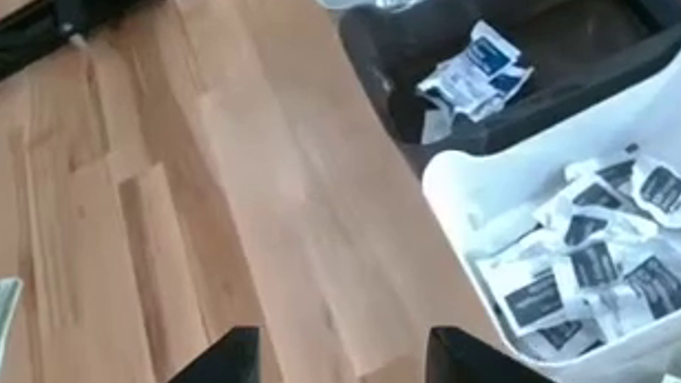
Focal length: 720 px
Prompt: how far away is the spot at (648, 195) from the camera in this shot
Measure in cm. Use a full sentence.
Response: From the look of it, the spot at (648, 195) is 41.0 cm from the camera.

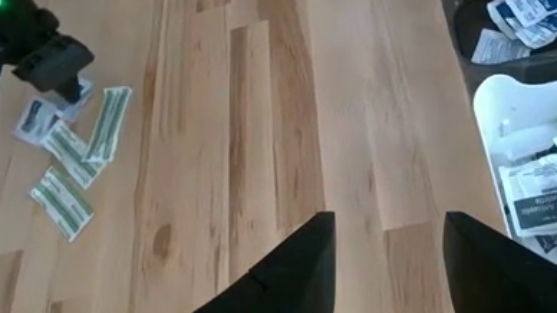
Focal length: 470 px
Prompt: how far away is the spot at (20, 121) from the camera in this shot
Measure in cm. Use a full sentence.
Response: From the look of it, the spot at (20, 121) is 57.5 cm from the camera.

